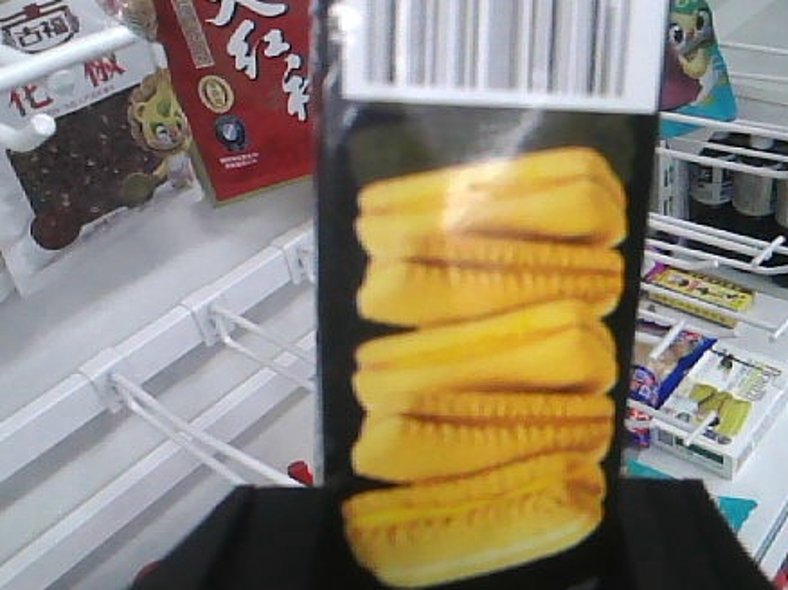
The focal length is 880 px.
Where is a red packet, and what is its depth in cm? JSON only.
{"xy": [234, 38], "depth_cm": 56.2}
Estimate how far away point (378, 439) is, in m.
0.09
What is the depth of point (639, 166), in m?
0.09
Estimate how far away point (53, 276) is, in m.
0.52
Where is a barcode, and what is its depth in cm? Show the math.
Location: (535, 11)
Opposite edges: (345, 1), (665, 13)
Apparent size = sqrt((665 - 345)^2 + (13 - 1)^2) = 320 px
Physical size: about 3.0 cm
Distance from the camera = focal length * physical size / apparent size = 880 * 3.0 / 320 = 8.2 cm
